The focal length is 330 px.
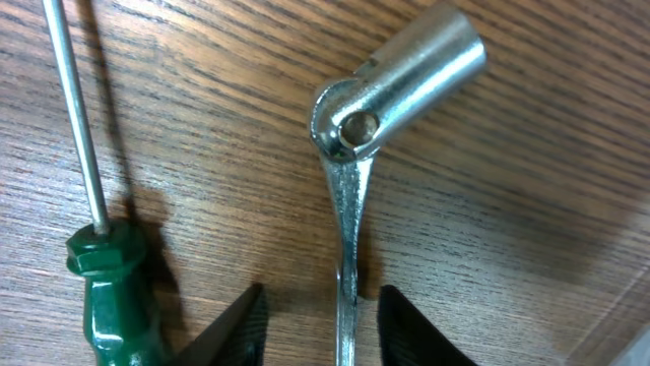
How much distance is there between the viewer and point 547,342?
4.60 inches

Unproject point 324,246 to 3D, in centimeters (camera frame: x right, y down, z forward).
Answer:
(0.0, 1.7, 9.1)

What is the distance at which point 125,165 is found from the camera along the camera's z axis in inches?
3.05

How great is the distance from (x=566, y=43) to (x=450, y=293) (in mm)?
74

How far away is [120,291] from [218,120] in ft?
0.15

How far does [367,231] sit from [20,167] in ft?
0.28

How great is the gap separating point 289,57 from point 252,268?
0.186 feet

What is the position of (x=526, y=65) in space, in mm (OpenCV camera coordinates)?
(48, -28, 77)

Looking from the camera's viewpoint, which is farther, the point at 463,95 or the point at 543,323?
the point at 543,323

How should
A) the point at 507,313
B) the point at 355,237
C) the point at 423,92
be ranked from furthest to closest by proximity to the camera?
the point at 507,313 > the point at 355,237 > the point at 423,92

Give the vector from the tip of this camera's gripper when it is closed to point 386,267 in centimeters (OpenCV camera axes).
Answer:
(1.9, -0.9, 0.1)

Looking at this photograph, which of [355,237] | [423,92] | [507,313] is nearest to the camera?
[423,92]

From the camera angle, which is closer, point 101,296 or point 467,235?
point 101,296

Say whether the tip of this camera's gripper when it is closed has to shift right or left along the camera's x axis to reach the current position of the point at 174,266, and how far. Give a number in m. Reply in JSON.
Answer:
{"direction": "left", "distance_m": 0.040}

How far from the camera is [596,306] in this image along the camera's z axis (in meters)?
0.11

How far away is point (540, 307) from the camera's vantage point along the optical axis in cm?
10.9

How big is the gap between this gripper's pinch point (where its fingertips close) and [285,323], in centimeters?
1.6

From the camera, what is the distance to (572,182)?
91 millimetres

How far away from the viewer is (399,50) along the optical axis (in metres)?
0.06

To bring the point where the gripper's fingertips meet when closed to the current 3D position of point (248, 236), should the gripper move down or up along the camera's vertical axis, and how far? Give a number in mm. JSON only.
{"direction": "up", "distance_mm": 20}

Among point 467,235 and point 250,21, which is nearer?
point 250,21

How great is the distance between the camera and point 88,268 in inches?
2.80

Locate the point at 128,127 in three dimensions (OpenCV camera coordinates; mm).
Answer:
(-45, -13, 74)

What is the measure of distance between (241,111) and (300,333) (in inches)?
2.79

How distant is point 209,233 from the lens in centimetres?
8.7

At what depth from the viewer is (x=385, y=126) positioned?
0.211 feet

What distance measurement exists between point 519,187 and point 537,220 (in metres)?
0.01
